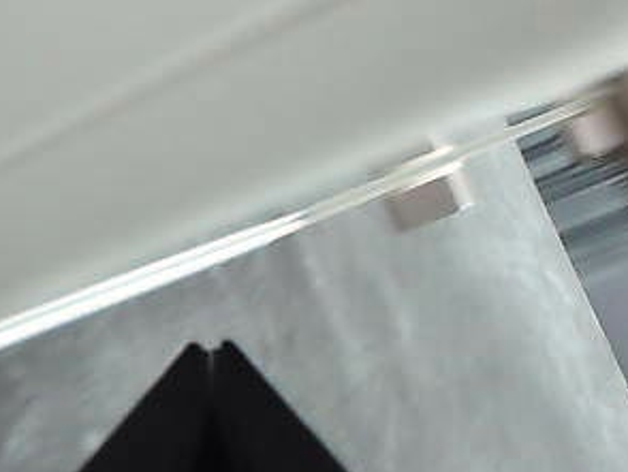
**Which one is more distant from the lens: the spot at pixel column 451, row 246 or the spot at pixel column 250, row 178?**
the spot at pixel column 451, row 246

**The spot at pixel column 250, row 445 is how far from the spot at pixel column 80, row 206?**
~0.028 metres

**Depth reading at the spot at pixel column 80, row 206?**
~0.085 metres

